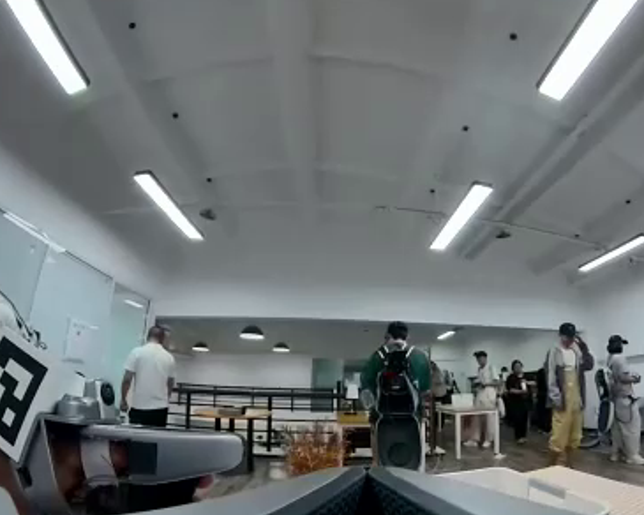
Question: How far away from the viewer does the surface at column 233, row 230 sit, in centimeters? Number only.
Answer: 456.0

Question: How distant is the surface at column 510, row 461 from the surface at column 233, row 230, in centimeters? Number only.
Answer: 543.3

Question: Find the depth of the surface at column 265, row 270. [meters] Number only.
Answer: 4.319

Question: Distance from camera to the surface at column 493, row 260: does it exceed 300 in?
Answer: No

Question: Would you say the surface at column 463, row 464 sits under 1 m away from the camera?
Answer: No

